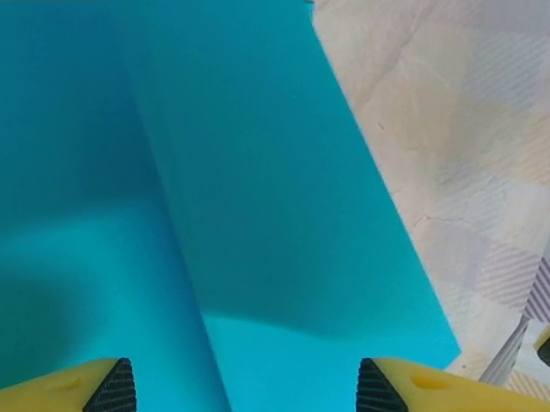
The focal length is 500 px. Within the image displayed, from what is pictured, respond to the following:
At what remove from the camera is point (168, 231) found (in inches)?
4.06

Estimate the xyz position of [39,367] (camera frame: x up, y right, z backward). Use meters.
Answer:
(-0.030, -0.044, -0.090)

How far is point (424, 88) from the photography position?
0.609 feet

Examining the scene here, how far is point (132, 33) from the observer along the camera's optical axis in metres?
0.083

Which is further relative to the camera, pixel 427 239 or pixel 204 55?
pixel 427 239

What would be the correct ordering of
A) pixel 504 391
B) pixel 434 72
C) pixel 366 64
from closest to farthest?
pixel 504 391 < pixel 366 64 < pixel 434 72

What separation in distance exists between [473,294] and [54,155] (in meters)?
0.345

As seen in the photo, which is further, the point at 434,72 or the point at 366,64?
the point at 434,72

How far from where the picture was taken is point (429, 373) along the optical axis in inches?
3.23

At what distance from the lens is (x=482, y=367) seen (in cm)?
50.4

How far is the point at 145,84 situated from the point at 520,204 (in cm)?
37.2

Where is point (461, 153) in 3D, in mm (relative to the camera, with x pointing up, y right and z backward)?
(25, 89, -243)

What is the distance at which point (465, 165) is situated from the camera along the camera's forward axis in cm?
25.3

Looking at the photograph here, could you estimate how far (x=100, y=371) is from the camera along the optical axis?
3.17 inches

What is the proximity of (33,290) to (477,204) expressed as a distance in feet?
0.876

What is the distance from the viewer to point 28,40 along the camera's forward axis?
0.070 meters

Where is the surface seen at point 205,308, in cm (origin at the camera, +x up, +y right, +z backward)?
(-2.4, -1.7, -11.8)

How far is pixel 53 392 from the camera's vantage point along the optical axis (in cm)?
7.3

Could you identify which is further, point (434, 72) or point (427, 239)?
point (427, 239)

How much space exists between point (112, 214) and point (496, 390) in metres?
0.071

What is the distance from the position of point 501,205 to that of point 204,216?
29.1cm

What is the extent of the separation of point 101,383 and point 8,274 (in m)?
0.024

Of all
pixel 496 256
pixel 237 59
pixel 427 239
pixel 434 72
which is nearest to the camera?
pixel 237 59
